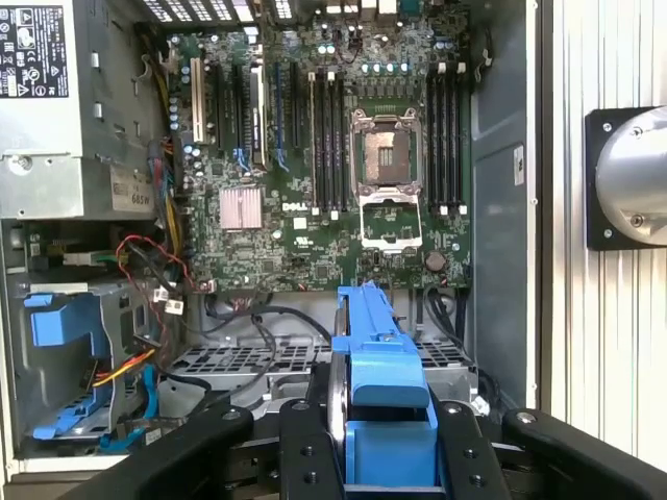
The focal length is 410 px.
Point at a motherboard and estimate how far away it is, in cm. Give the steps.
Location: (320, 130)
Edges: (175, 149), (469, 143)
Apparent size = √((469 - 175)² + (149 - 143)²) = 294 px
Real size ≈ 31.5 cm
Distance = focal length × real size / apparent size = 410 × 31.5 / 294 = 43.9 cm
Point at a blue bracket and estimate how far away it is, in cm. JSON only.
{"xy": [58, 325], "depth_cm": 31.6}
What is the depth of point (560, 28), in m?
0.457
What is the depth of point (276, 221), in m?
0.448
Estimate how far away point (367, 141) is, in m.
0.441
